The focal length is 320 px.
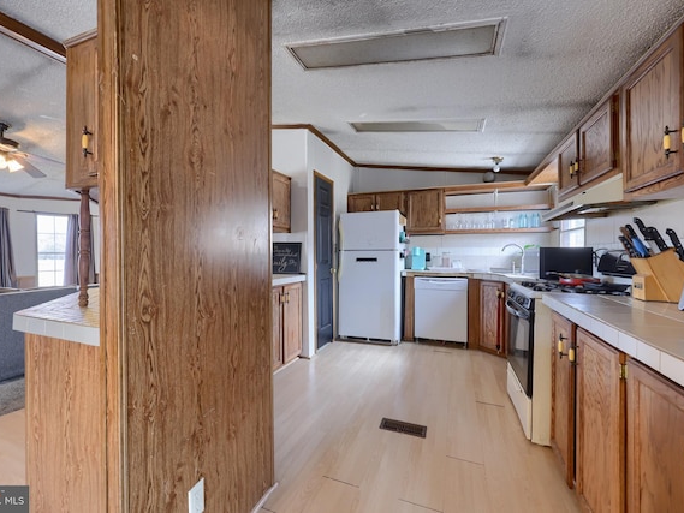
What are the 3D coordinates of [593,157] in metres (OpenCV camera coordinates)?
(1.65, -0.65, 2.18)

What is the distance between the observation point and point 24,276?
19.4 feet

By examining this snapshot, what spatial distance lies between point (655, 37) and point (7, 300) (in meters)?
5.01

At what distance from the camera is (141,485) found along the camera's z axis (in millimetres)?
880

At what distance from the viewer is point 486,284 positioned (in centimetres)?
359

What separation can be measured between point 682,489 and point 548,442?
1312 millimetres

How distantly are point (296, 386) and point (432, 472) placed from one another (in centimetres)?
136

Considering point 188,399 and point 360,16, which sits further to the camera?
point 360,16

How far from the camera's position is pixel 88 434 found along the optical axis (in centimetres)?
103

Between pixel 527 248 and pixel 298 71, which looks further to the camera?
pixel 527 248

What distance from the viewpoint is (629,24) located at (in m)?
1.76

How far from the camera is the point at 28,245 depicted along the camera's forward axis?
5961 millimetres

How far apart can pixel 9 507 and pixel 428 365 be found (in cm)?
293

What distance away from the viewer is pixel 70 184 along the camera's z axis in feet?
4.26

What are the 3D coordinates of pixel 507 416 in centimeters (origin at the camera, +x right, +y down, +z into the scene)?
(113, 109, 224)

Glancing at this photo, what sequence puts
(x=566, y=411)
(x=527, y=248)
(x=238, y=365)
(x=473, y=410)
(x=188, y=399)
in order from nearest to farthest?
(x=188, y=399)
(x=238, y=365)
(x=566, y=411)
(x=473, y=410)
(x=527, y=248)

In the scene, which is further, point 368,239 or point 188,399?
point 368,239

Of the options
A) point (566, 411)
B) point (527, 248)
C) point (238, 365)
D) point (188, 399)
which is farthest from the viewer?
point (527, 248)

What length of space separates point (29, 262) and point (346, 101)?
704cm

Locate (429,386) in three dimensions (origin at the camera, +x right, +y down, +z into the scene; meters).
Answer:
(0.73, 1.08, 2.71)

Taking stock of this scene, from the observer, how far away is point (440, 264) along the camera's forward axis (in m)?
4.56

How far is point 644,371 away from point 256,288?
133 centimetres

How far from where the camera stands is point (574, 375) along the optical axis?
1496mm
